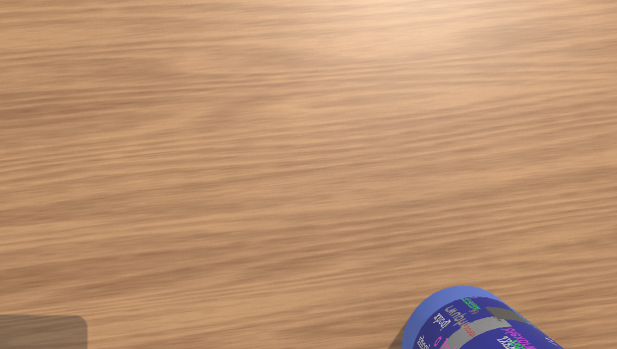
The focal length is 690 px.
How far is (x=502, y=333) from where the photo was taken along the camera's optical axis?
0.639 feet

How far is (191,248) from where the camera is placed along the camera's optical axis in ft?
0.778

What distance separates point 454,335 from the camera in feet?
0.681

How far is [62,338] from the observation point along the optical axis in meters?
0.237

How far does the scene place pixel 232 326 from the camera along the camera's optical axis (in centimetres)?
24.1

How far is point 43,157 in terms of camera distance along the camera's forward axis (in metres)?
0.230

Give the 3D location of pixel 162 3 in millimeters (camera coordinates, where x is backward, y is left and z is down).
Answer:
(-228, 48, -56)

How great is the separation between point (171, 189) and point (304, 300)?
0.060 meters

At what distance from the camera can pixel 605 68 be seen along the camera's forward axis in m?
0.242

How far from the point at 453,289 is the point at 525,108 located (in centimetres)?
6.9

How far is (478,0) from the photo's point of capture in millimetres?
237

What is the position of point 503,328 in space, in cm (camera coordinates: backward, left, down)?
(-19.8, -5.6, 4.5)

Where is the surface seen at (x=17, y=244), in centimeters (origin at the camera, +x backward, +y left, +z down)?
(-23.2, 9.7, 2.3)

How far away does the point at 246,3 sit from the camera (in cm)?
23.1
